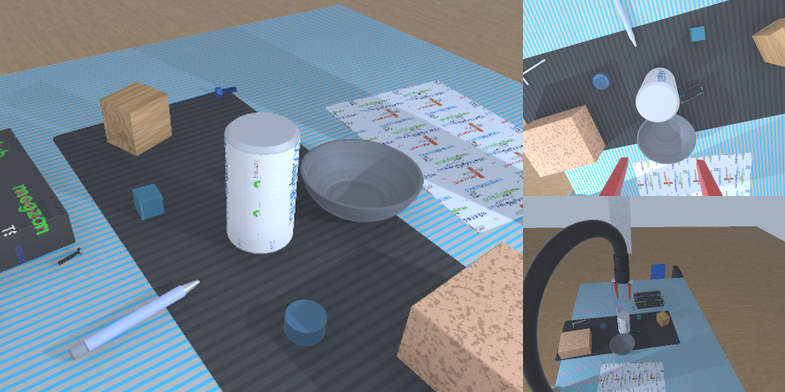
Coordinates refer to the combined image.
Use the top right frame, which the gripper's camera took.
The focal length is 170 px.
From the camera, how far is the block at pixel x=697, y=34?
30.6 cm.
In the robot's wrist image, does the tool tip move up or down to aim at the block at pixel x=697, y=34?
Up.
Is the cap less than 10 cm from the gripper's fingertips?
No.
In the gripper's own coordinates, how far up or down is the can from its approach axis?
1.4 cm up.
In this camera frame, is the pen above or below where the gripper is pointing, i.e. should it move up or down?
Up.
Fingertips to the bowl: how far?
27.8 cm.
